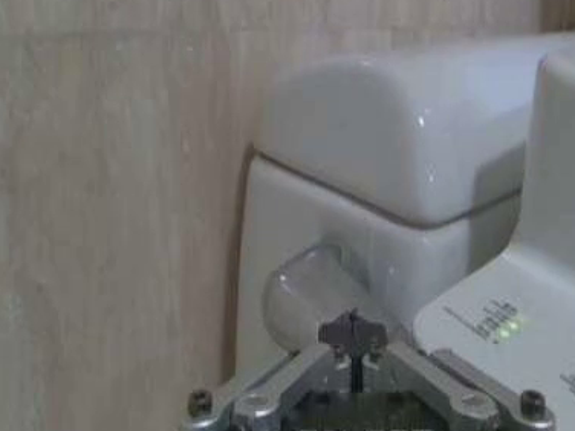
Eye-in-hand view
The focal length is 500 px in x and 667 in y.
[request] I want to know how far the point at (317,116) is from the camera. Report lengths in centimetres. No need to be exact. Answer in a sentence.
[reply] The camera sees the point at (317,116) at a depth of 34 centimetres.
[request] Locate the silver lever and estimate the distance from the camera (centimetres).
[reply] (302,298), 28 centimetres
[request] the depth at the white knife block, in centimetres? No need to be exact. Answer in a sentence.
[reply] I don't see a white knife block.
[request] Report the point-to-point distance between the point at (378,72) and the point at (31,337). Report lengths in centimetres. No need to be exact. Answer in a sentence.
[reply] The distance from the point at (378,72) to the point at (31,337) is 26 centimetres.
